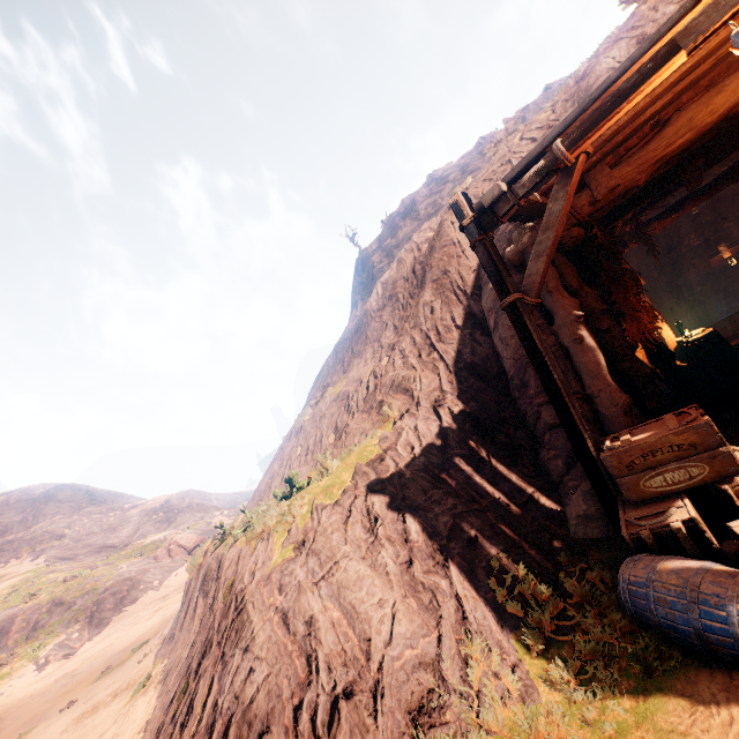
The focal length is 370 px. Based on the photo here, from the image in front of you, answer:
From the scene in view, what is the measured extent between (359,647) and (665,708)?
2.62m

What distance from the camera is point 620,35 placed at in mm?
7773

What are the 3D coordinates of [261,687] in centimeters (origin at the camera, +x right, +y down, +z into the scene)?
(-111, 326, 379)

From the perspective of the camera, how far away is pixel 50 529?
50.3m

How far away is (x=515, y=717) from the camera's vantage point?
3309 mm

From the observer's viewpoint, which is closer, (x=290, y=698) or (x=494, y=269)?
(x=290, y=698)

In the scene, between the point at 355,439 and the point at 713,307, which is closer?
the point at 355,439

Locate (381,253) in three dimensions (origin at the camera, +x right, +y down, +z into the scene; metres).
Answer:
(1.25, -11.92, 37.97)

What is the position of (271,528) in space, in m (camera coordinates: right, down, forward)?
(-1.58, 2.57, 5.97)

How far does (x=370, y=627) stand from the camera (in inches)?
159

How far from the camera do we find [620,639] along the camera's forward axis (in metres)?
3.49

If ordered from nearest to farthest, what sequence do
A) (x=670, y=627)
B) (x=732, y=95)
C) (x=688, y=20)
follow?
(x=670, y=627)
(x=688, y=20)
(x=732, y=95)

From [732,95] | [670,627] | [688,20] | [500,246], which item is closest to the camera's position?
[670,627]

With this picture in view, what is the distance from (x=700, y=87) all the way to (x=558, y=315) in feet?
11.0

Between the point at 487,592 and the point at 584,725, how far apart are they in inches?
53.6

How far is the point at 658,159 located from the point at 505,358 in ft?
11.7

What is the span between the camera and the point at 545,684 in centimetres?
337

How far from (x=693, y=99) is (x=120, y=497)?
81.2 m

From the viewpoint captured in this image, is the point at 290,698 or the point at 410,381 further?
the point at 410,381

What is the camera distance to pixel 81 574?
32.9 meters

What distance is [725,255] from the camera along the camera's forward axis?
1689 cm

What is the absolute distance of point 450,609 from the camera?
414 cm

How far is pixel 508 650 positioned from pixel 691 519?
222 centimetres
